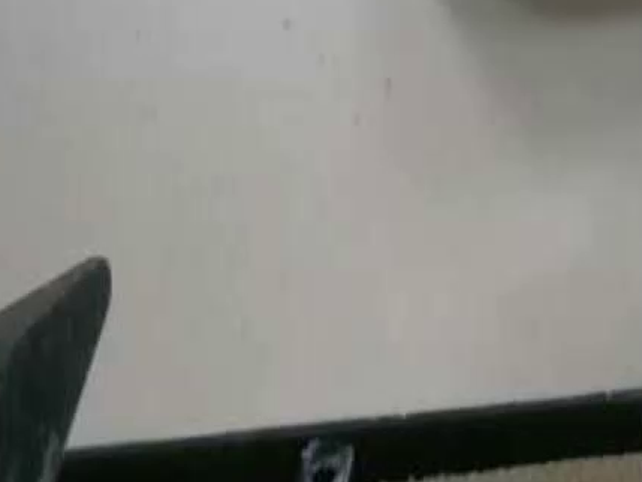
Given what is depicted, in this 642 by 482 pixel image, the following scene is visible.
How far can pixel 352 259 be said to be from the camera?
62.2cm

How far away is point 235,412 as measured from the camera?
0.67 meters

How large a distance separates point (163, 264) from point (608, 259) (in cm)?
38.5

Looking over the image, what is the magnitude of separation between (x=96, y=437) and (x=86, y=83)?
0.816ft

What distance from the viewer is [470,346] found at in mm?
658

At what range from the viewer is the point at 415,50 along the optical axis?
0.56 meters

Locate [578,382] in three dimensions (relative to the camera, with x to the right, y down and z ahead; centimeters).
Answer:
(24.3, 10.1, 67.7)

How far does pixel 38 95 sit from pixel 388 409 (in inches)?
14.15

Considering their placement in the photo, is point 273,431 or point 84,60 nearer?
point 84,60

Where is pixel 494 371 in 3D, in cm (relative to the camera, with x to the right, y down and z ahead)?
(16.1, 9.2, 66.8)

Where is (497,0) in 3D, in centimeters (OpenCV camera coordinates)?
(13.4, -13.6, 55.6)

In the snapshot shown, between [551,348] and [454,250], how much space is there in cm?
12.5

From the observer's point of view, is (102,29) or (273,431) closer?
(102,29)

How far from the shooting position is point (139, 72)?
558 millimetres

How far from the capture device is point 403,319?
644 mm

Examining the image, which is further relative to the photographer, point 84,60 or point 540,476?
point 540,476

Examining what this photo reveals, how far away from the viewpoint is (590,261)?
63.4 cm

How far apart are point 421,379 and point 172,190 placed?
0.841 feet

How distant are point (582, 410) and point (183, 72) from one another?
43.3 cm

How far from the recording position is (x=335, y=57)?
0.56 meters

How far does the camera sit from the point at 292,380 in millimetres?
659
